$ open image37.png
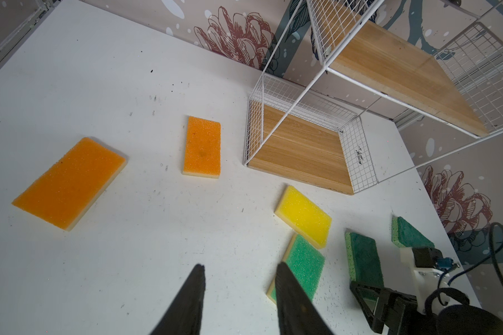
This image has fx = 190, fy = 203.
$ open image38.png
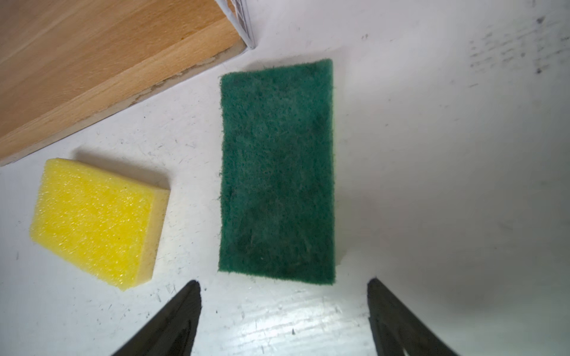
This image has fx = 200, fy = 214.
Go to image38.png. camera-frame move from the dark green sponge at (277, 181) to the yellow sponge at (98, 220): 5 inches left, 1 inch down and 1 inch forward
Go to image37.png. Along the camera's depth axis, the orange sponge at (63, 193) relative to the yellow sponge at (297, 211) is closer.
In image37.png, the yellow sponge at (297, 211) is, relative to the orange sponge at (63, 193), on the right.
